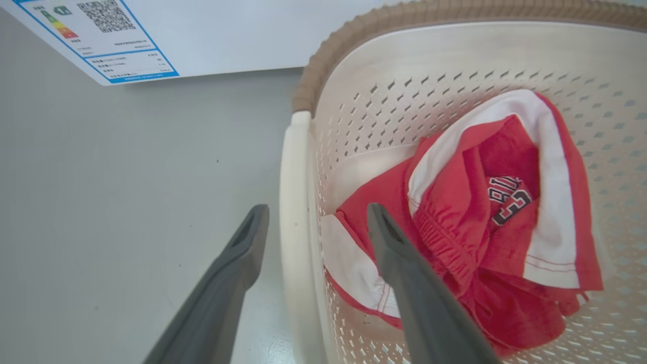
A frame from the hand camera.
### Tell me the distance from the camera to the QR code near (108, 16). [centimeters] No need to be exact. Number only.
17

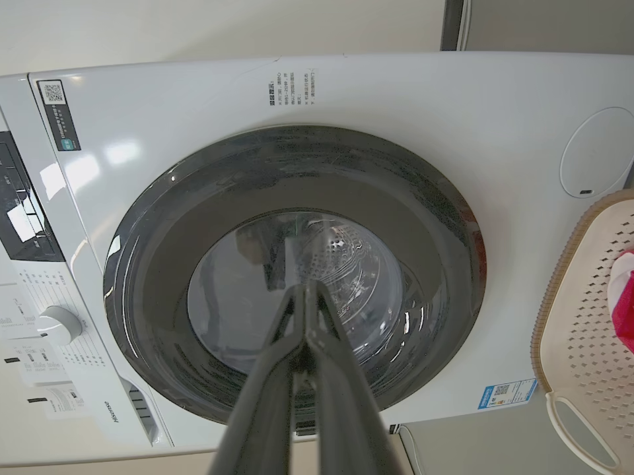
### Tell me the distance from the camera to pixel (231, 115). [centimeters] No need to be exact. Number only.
34

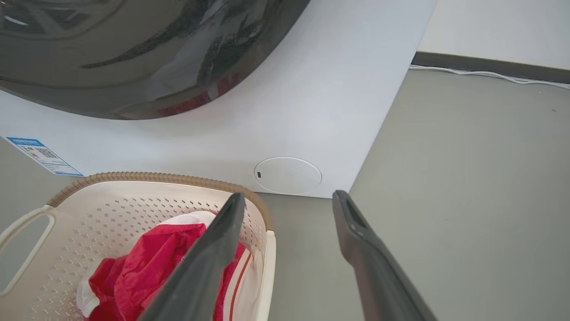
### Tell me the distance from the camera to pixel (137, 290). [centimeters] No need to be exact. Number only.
27

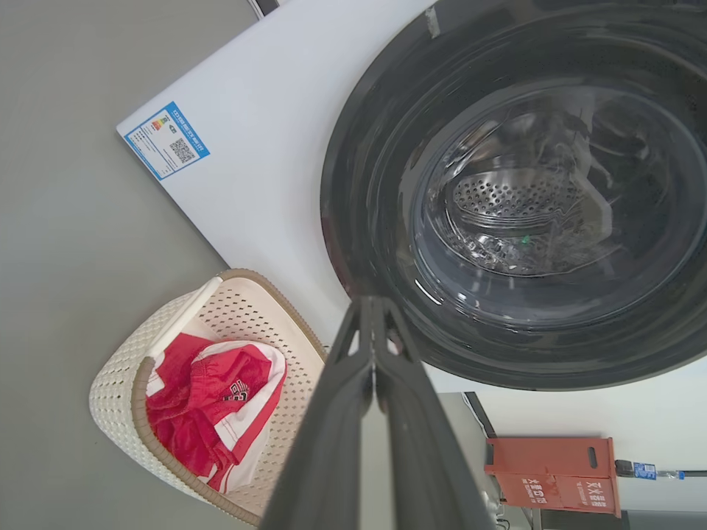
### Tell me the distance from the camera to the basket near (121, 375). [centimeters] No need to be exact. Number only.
38

